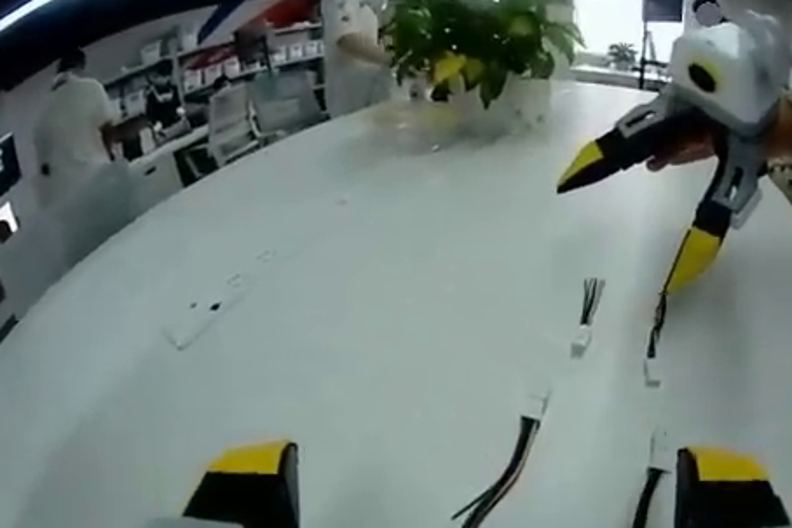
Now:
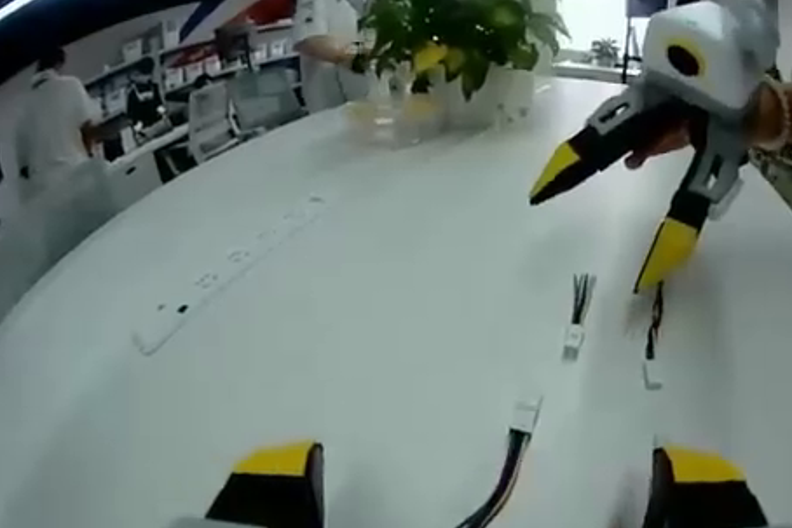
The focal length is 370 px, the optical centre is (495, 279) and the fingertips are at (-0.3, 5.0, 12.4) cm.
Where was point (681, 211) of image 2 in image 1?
[705, 221]
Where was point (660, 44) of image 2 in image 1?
[681, 62]
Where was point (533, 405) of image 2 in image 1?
[542, 396]
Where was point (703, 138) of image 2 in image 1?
[725, 150]
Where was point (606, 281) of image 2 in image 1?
[616, 285]
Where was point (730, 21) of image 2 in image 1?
[746, 43]
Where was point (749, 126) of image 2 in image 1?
[767, 140]
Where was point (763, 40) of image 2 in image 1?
[777, 60]
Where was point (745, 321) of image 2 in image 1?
[759, 325]
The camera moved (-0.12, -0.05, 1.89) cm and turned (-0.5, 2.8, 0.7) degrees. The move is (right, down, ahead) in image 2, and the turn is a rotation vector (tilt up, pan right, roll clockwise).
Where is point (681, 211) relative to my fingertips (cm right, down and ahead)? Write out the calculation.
Same point in image 1: (705, 221)
Lens distortion: too large to triangulate
Depth by eye: about 20.6 cm
Right of the camera: about 11.6 cm
Down from the camera: about -4.2 cm
From the fingertips = (right, down, depth) - fingertips = (11.6, -4.2, 20.6) - (-0.3, 5.0, 12.4) = (11.9, -9.2, 8.2) cm
Would closing now pinch that exact spot? no
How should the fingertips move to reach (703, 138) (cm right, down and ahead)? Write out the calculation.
Same point in image 1: (725, 150)
Lens distortion: too large to triangulate
Depth by eye: about 21.0 cm
Right of the camera: about 14.3 cm
Down from the camera: about -9.7 cm
From the fingertips = (right, down, depth) - fingertips = (14.3, -9.7, 21.0) - (-0.3, 5.0, 12.4) = (14.6, -14.7, 8.6) cm
Would closing now pinch that exact spot? no
